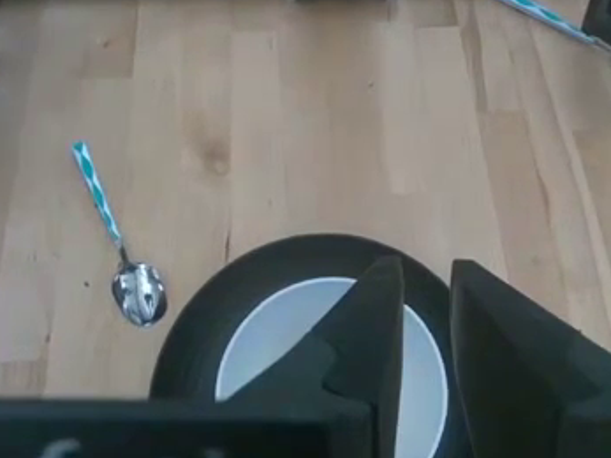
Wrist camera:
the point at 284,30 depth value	23.1 in
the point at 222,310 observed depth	17.6 in
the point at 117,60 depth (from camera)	22.7 in
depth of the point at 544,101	21.6 in
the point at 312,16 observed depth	23.4 in
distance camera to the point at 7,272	19.8 in
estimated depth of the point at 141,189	20.7 in
